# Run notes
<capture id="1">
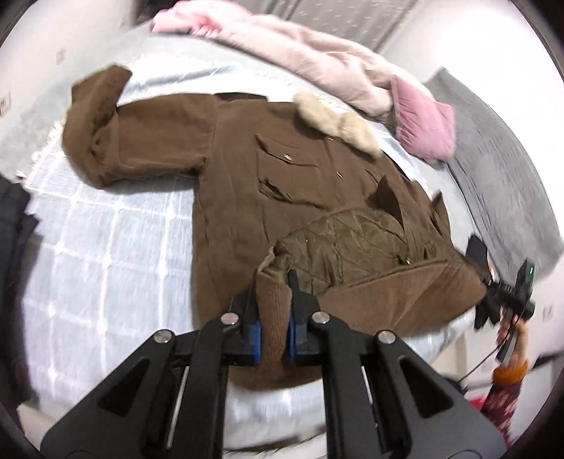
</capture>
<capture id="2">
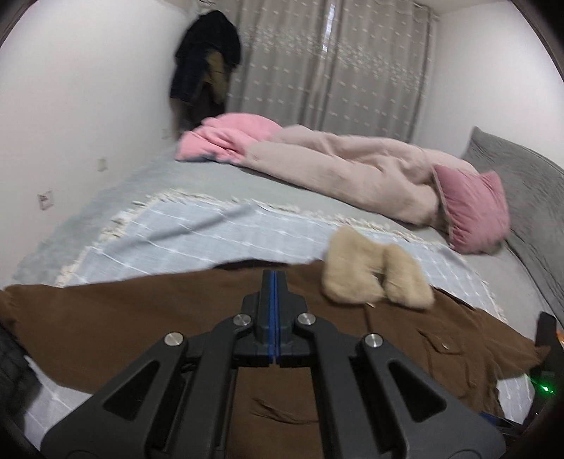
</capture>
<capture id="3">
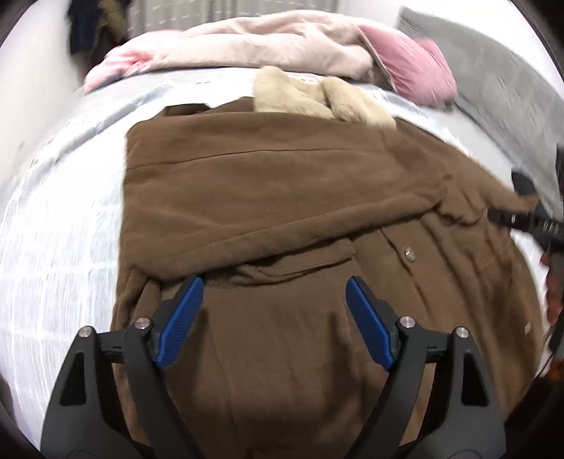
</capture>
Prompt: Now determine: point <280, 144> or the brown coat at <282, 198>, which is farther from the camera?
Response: point <280, 144>

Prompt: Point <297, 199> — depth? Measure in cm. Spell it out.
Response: nineteen centimetres

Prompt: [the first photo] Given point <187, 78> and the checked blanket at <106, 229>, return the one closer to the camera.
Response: the checked blanket at <106, 229>

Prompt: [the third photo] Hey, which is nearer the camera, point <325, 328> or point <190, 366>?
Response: point <190, 366>

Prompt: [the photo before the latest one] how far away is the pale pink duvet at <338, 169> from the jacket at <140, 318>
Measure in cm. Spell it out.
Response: seventy-three centimetres

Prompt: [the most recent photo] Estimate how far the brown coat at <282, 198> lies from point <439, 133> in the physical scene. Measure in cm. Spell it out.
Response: sixty-one centimetres

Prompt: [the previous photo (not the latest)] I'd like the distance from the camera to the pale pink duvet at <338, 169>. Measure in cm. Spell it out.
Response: seventy-four centimetres

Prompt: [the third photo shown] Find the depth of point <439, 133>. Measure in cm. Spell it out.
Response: forty-six centimetres

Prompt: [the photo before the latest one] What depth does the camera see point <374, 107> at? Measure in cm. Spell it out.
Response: one hundred eighty-one centimetres

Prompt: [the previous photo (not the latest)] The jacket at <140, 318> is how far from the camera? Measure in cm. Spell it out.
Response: twenty-three centimetres

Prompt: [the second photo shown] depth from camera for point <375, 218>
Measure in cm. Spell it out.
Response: sixty-seven centimetres

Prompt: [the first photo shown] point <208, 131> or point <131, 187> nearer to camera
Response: point <131, 187>

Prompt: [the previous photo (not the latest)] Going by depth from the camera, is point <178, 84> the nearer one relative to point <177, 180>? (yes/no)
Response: no

